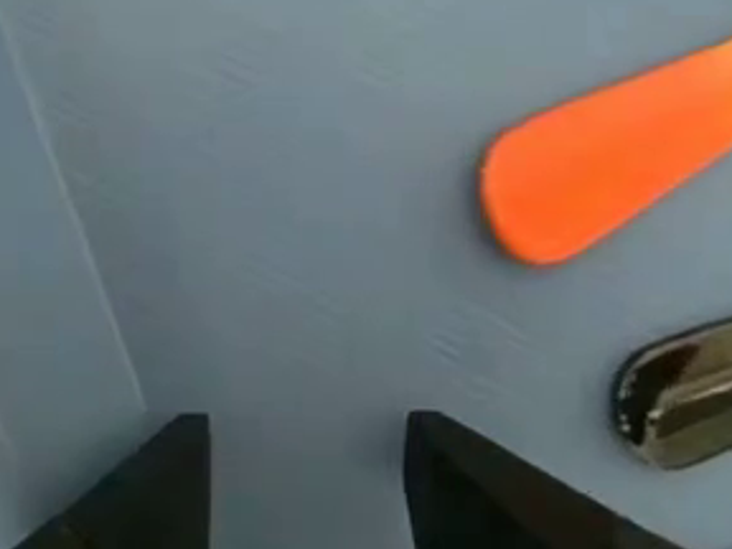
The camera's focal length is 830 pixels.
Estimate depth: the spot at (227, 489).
about 112 millimetres
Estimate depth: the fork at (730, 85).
about 105 millimetres
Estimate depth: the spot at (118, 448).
about 107 millimetres
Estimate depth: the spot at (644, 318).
about 113 millimetres
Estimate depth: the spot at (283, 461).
about 112 millimetres
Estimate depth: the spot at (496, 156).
about 104 millimetres
